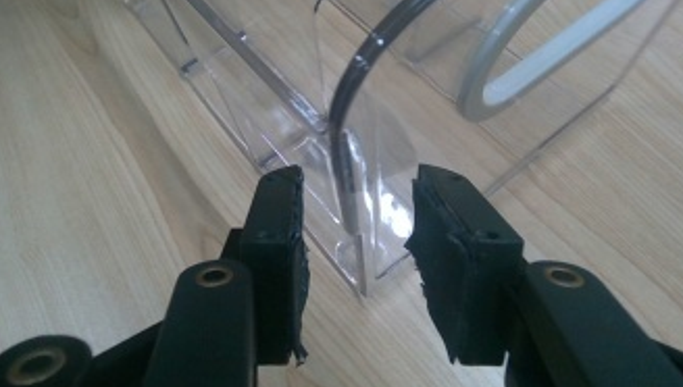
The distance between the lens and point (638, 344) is 0.058 m.
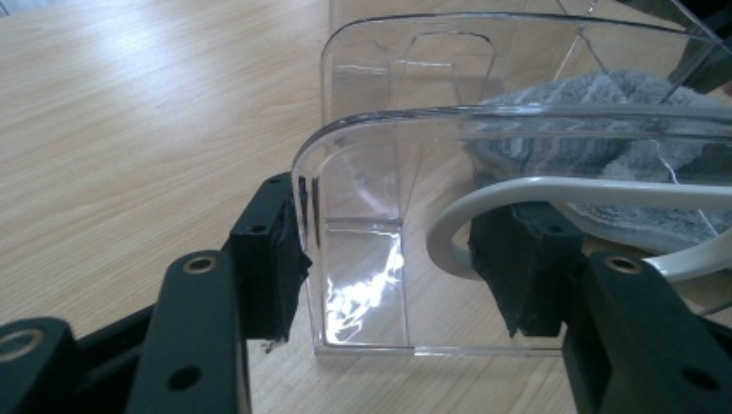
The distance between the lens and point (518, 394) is 0.175 m.
